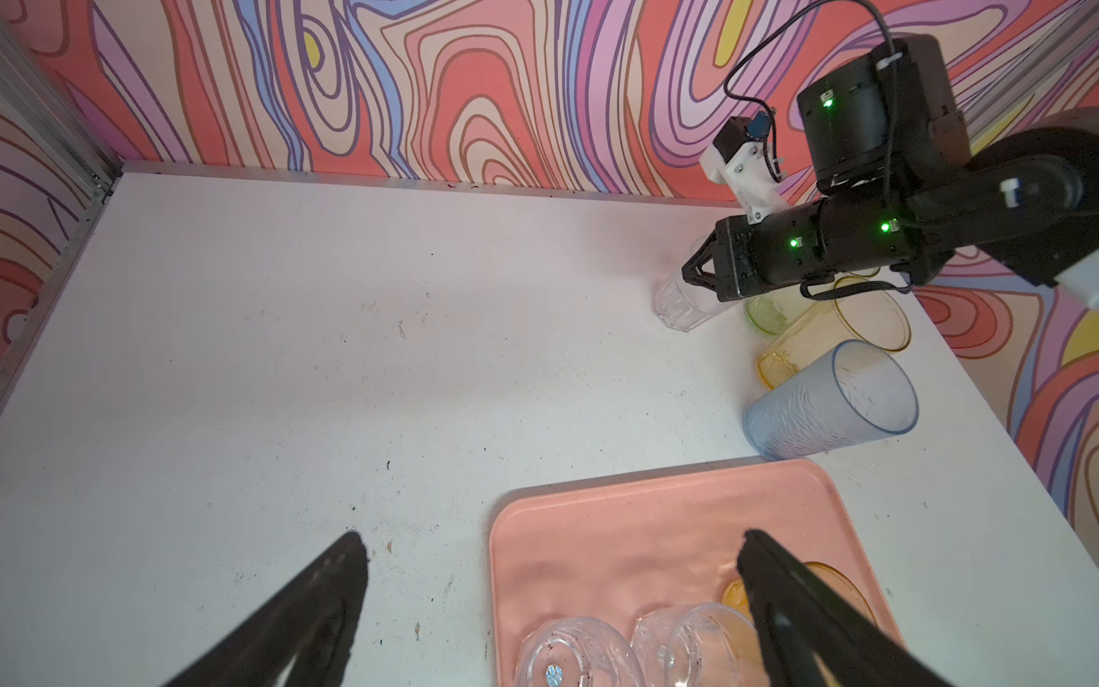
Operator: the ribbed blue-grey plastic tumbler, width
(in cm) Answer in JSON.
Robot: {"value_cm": 7.8}
